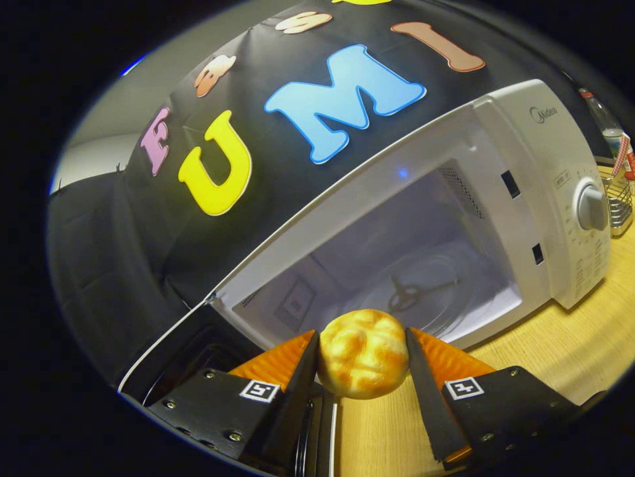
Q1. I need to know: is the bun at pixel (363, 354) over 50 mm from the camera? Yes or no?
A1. Yes

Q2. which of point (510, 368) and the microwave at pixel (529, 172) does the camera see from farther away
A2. The microwave at pixel (529, 172)

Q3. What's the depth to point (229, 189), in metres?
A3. Around 0.604 m

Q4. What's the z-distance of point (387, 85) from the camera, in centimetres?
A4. Around 37.9 cm

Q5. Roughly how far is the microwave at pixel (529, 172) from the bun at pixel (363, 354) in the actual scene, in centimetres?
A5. Around 17.5 cm

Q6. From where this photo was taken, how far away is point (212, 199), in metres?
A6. Around 0.630 m

